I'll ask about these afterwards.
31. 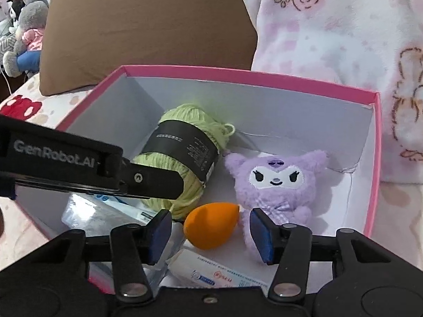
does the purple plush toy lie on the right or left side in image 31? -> right
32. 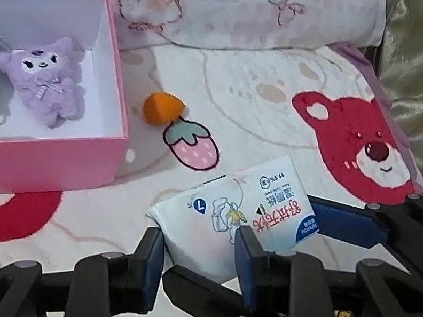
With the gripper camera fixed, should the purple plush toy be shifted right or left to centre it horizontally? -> right
